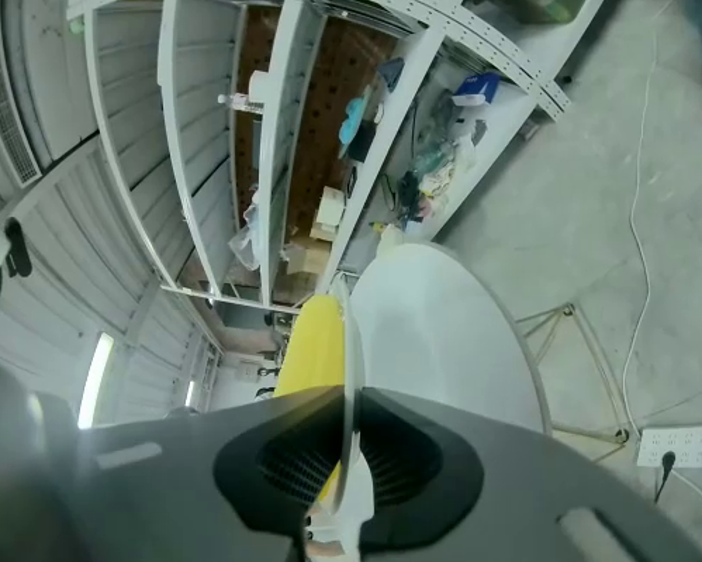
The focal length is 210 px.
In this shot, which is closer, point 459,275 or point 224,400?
point 459,275

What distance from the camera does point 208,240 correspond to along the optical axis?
1.214m

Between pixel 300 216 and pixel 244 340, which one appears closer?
pixel 300 216

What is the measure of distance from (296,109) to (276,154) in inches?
13.50

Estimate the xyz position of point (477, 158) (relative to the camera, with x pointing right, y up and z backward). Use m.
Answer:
(0.510, 0.500, -0.723)

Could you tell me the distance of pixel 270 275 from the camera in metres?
1.453

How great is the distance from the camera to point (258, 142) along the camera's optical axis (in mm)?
717

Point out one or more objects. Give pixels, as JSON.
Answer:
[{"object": "corn", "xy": [310, 342]}, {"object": "table", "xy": [445, 337]}, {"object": "plate", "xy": [348, 348]}]

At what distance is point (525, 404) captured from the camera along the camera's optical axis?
84 millimetres

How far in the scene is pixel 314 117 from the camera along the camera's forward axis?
1076 mm

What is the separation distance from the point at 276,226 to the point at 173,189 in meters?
0.834

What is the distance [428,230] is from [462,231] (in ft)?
0.559

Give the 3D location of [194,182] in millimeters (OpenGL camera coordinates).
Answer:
(-795, 503, -900)

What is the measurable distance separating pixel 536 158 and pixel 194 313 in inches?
160.97

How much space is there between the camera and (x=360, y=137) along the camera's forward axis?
2.461 ft

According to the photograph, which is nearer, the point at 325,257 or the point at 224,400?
the point at 325,257

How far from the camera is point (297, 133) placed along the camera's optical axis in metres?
1.095

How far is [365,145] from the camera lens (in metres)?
0.770
